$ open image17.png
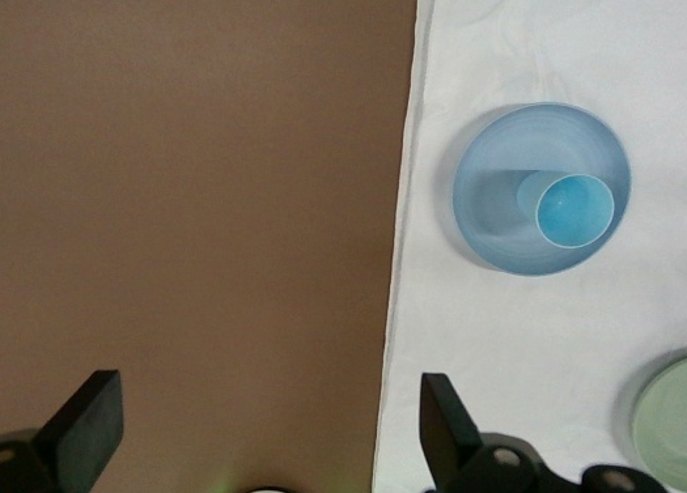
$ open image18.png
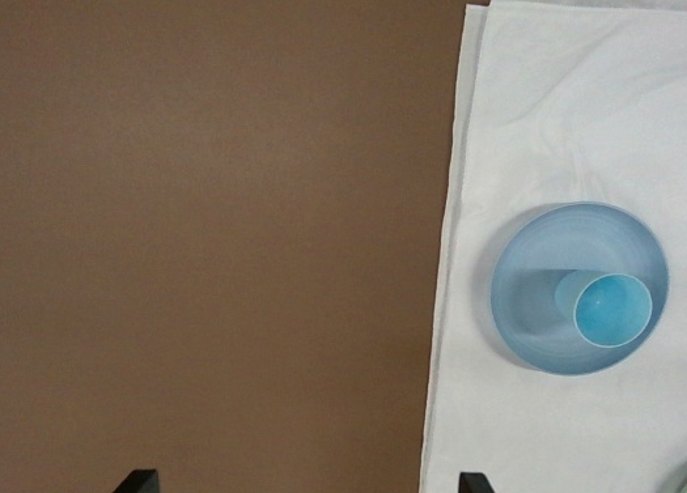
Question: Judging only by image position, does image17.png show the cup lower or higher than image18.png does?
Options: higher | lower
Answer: higher

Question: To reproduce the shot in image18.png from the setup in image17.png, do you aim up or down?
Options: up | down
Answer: up

